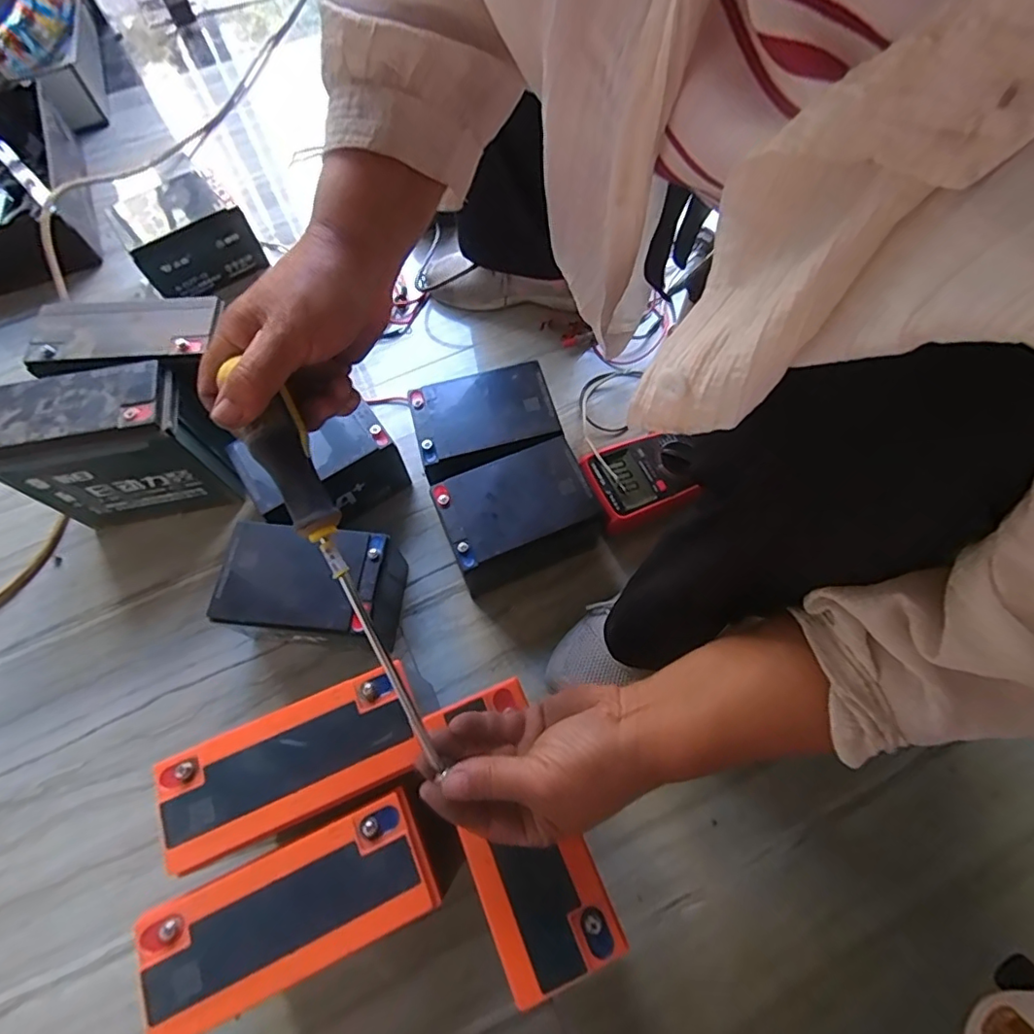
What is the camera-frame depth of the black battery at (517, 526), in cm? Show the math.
Edges: (449, 543), (587, 484)
Physical span across the line of sight ≈ 16.6 cm
Span in pixels = √((587 − 449)² + (543 − 484)²) = 150 px
Focal length ≈ 540 px
Distance = focal length × physical span ÷ span in pixels = 540 × 16.6 ÷ 150 = 59.8 cm
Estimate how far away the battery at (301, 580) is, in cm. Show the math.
Edges: (221, 567), (403, 596)
Physical span across the line of sight ≈ 19.3 cm
Span in pixels = √((403 − 221)² + (596 − 567)²) = 184 px
Distance = focal length × physical span ÷ span in pixels = 540 × 19.3 ÷ 184 = 56.6 cm
